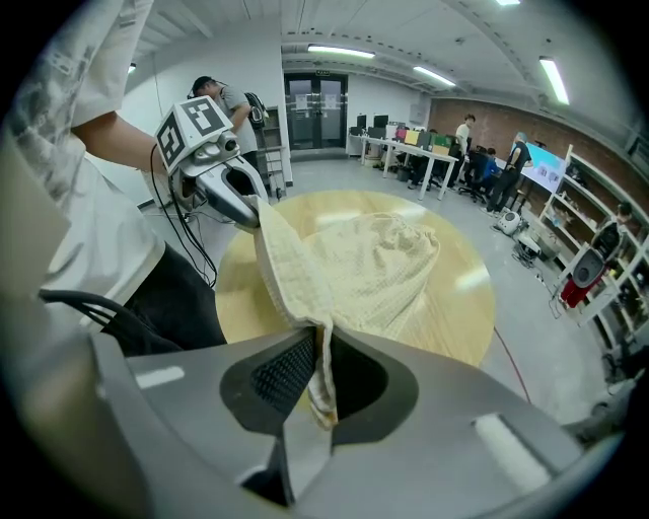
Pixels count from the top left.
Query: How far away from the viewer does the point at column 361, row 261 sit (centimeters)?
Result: 24.8 cm from the camera.
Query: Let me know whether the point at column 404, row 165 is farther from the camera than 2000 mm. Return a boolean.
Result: True
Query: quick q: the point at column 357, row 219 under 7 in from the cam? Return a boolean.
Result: False
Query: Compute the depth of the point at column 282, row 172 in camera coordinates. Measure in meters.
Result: Roughly 2.069 m from the viewpoint.
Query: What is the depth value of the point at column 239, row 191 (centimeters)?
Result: 21.6 cm.
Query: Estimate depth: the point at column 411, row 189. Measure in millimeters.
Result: Somewhere near 2558 mm.
